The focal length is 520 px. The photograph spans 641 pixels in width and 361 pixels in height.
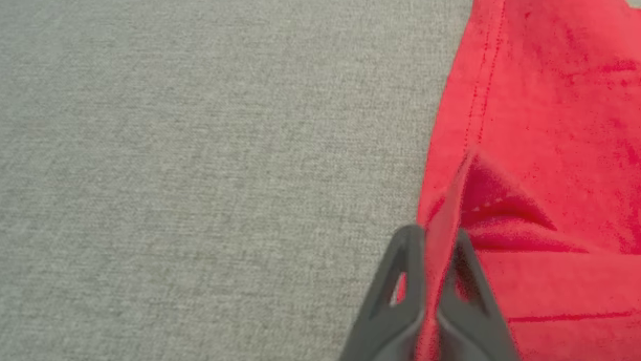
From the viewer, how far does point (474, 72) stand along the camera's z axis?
0.657 feet

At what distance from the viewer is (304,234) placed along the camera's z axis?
0.159 m

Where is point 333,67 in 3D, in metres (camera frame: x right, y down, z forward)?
(0.006, -0.047, 0.220)

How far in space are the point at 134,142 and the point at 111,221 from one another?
38 millimetres

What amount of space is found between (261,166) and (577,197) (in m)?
0.106

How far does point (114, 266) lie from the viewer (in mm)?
162

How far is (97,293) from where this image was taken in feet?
0.512

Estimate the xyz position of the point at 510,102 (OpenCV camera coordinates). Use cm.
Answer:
(7.2, -3.0, 18.7)

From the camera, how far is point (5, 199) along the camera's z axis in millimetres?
190

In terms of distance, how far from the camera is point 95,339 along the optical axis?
14.6cm

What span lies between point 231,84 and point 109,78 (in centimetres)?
5.5

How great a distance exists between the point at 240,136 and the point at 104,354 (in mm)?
85

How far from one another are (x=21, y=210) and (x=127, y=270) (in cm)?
5.1

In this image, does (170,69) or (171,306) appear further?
(170,69)

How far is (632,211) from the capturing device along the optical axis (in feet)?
0.469

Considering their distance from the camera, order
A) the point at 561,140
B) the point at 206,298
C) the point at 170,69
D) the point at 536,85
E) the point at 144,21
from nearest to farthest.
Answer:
the point at 206,298
the point at 561,140
the point at 536,85
the point at 170,69
the point at 144,21

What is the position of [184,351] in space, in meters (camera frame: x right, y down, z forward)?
(-0.035, 0.045, 0.139)

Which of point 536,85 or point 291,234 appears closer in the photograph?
point 291,234

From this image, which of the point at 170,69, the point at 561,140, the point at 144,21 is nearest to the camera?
the point at 561,140

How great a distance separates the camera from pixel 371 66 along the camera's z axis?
21.8 cm

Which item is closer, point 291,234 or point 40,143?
point 291,234

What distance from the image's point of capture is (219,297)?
0.488ft

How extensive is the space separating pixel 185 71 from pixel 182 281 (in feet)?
0.357
